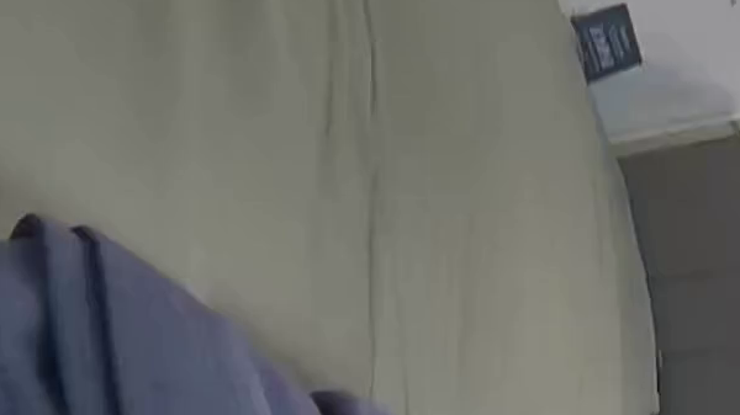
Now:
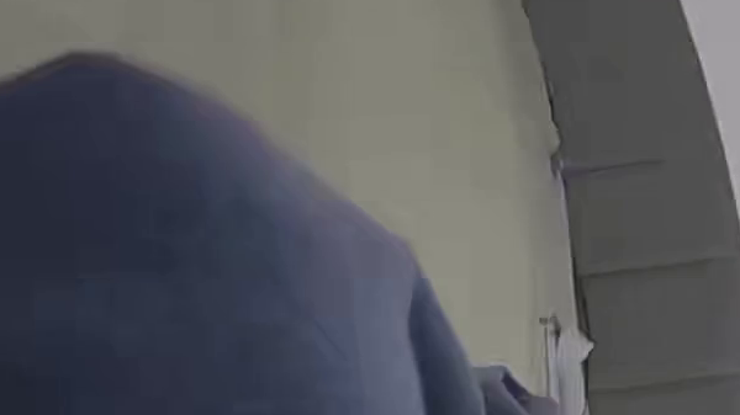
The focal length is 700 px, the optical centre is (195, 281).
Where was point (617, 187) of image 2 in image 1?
out of view
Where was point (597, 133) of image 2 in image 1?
[692, 401]
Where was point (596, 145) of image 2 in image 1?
[689, 411]
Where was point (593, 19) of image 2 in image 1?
[704, 299]
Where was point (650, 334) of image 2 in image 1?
out of view
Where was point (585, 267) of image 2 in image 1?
out of view
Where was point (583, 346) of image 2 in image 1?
out of view
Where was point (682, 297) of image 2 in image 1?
out of view
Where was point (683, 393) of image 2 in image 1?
out of view
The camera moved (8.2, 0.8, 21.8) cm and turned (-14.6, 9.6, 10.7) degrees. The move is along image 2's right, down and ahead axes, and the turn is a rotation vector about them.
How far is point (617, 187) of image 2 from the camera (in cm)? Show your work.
Same point in image 1: out of view, so can't triangulate
Estimated depth ~ 91.3 cm
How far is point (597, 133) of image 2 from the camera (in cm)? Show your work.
Same point in image 1: (692, 401)
Lens distortion: too large to triangulate
Estimated depth ~ 93.6 cm
